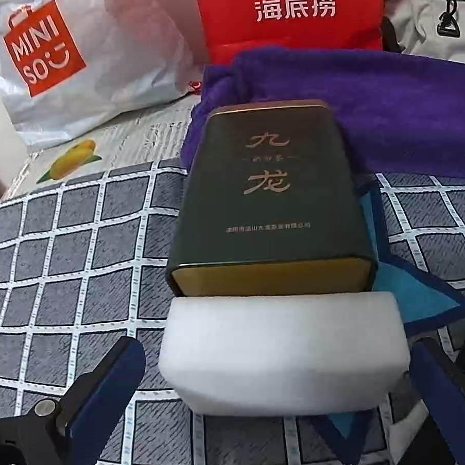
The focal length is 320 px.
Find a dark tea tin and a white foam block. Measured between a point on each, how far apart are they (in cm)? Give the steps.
Dark tea tin: at (273, 195), depth ≈ 12.5 cm
White foam block: at (283, 350), depth ≈ 9.4 cm
Offset in the image plane ≈ 5.2 cm
Depth offset = 12.5 − 9.4 = 3.1 cm
Distance = √(offset in the image plane² + depth offset²) = √(5.2² + 3.1²) = 6.1 cm
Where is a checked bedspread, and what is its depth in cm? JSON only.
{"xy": [41, 262], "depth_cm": 18.8}
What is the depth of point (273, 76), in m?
0.331
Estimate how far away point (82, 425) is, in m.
0.061
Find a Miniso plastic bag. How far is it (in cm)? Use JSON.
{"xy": [52, 25], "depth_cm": 18.6}
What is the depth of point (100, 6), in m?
0.195
